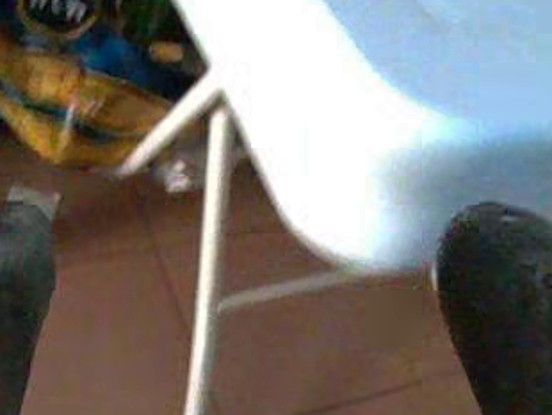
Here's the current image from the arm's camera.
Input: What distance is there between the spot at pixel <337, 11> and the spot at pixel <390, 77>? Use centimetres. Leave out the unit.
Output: 2.5
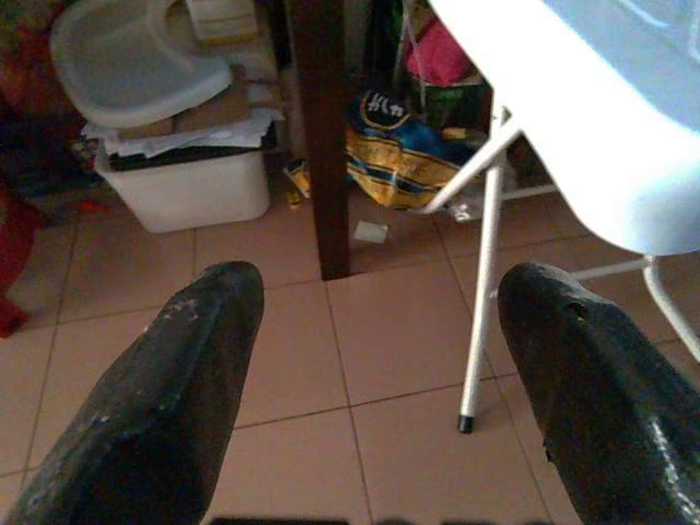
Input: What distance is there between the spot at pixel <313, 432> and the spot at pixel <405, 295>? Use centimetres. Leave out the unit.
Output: 32.9
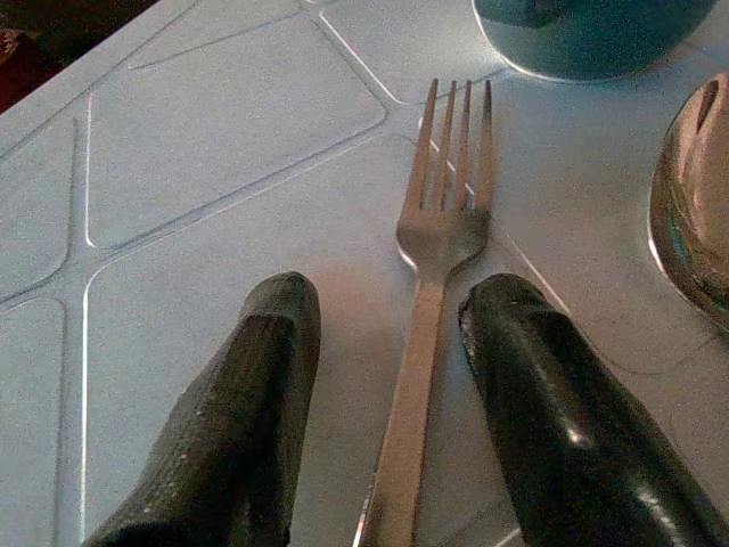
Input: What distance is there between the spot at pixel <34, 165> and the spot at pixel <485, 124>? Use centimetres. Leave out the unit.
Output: 15.5
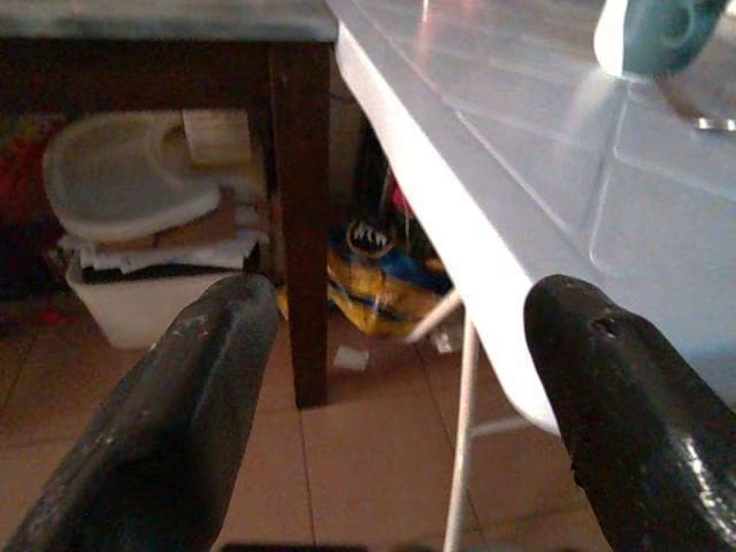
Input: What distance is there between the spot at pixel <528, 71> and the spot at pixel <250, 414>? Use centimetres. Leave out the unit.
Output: 35.0
